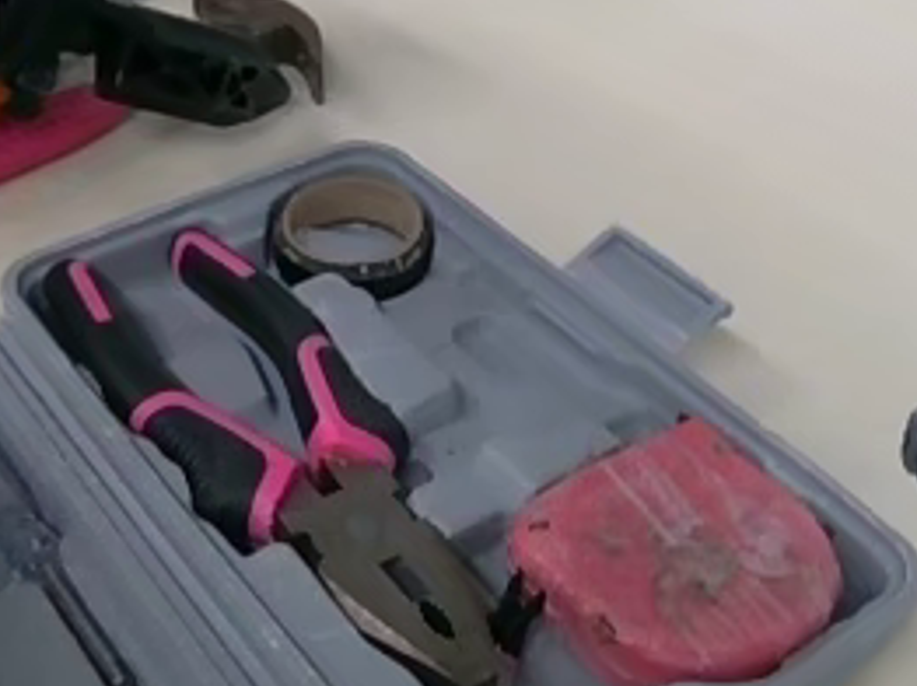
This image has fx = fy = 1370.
> Does the tape roll at (330, 201) measure wider than 100mm across?
A. No
B. Yes
A. No
> Out of the pliers at (330, 498) and the tape roll at (330, 201), which is closer in?
A. the tape roll
B. the pliers
B. the pliers
